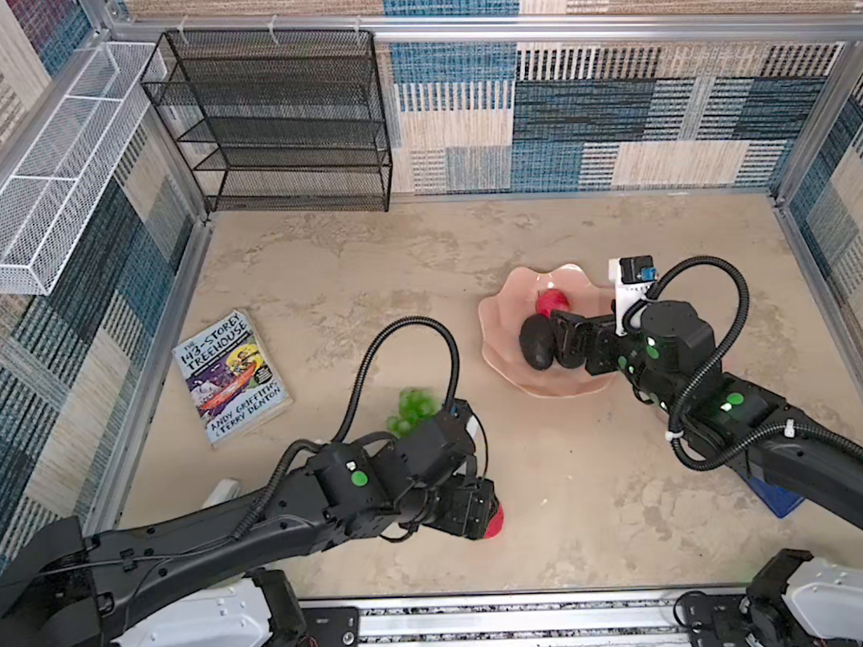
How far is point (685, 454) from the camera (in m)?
0.601
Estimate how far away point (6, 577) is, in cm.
44.4
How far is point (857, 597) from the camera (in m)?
0.564
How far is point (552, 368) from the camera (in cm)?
97.1
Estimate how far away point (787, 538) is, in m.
0.829
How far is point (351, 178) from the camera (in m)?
1.233
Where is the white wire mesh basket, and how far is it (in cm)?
(22, 240), 71.8 cm
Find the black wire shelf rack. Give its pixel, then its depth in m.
(266, 120), 1.129 m
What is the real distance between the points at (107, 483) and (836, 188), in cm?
131.9
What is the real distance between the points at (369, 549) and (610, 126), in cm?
83.2
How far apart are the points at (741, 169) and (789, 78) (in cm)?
21.2
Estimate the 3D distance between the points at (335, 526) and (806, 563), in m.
0.503
